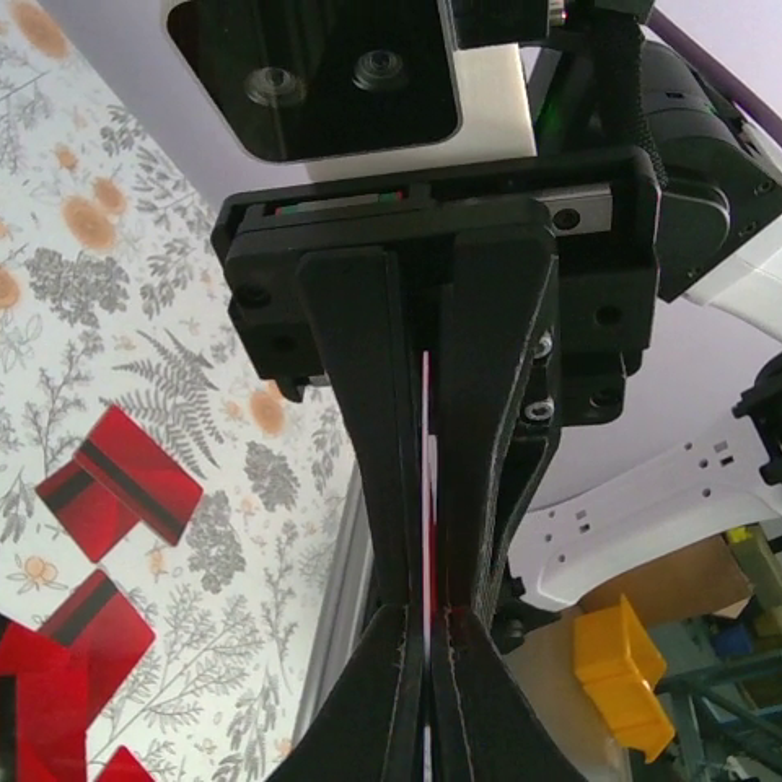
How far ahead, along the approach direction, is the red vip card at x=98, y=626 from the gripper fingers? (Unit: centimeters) 21.3 cm
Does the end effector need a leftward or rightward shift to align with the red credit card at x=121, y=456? left
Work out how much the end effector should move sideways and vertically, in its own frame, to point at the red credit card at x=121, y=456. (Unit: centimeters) 18.8 cm left and 15.0 cm down
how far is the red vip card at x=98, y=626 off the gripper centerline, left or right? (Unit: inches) 6.9 in left
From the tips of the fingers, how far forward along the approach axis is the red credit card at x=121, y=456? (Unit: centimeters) 30.3 cm
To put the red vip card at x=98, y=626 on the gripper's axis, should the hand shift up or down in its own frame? down
